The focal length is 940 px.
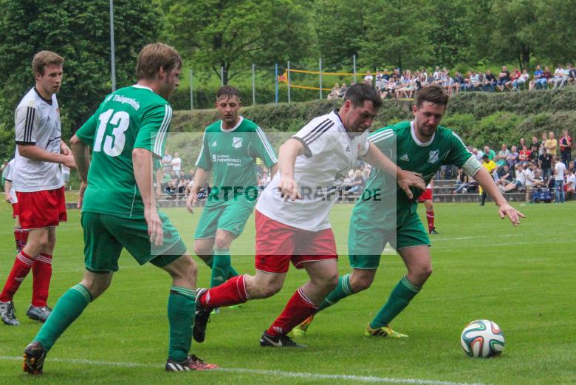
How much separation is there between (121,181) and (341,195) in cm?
2202

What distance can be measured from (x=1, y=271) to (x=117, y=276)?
7.37 ft

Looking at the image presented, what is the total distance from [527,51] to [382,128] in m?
59.7

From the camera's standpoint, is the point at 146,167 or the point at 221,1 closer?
the point at 146,167

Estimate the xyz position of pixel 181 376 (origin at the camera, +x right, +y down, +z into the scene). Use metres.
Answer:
(-0.73, 1.26, 6.41)

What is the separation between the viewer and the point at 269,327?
8.46m

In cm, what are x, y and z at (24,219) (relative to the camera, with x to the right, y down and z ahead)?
(-268, 28, 949)

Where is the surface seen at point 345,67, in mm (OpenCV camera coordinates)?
(4122, -8992, 67457)

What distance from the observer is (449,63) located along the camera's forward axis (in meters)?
74.0

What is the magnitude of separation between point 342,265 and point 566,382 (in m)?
9.05

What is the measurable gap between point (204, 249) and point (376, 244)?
2.79 metres

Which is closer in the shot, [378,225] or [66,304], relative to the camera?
[66,304]

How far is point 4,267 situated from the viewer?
15.8 metres

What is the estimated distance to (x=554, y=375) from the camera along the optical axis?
619cm

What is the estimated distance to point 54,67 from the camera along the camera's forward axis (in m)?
9.28

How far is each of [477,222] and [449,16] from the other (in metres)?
53.2

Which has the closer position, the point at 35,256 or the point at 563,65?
the point at 35,256

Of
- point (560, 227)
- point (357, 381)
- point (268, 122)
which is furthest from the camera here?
point (268, 122)

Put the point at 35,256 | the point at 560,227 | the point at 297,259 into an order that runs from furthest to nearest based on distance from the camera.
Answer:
the point at 560,227
the point at 35,256
the point at 297,259

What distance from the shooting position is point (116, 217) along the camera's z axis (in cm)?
646

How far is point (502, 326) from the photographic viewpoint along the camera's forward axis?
27.8 ft

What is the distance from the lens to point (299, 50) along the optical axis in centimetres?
7798

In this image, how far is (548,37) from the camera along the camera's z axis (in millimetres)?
60433
